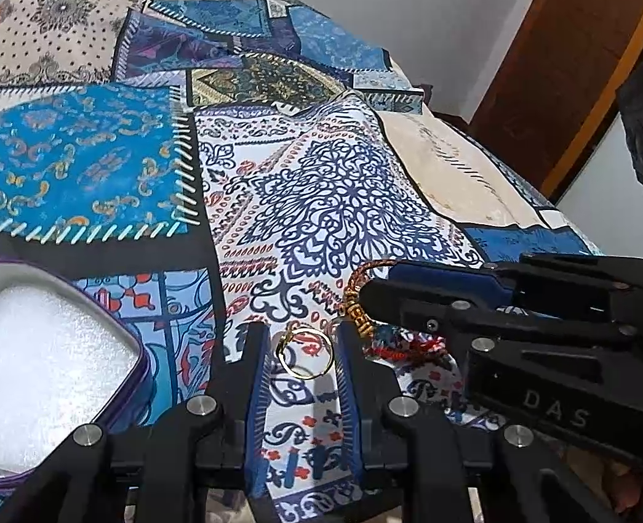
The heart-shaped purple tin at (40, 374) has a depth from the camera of 11.8 cm.
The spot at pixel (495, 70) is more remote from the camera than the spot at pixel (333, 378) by 176.5 cm.
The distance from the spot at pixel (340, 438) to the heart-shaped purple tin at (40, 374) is 12.1 cm.
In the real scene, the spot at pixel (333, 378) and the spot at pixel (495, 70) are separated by 237.6 cm, point to point.
